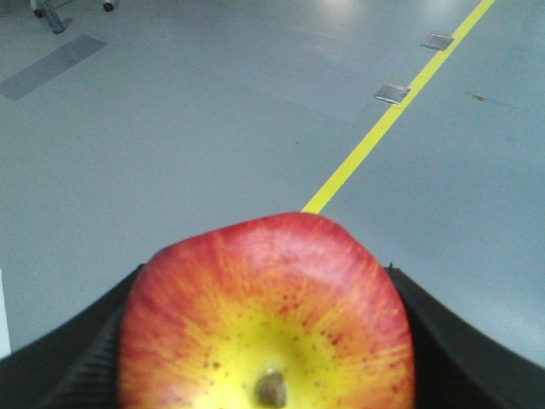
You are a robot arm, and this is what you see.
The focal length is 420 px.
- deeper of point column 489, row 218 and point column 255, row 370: point column 489, row 218
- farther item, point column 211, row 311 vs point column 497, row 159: point column 497, row 159
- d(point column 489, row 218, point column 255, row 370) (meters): 1.41
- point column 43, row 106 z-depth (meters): 2.06
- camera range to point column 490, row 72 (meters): 1.82
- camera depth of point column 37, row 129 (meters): 1.94
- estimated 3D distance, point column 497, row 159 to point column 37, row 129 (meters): 1.93
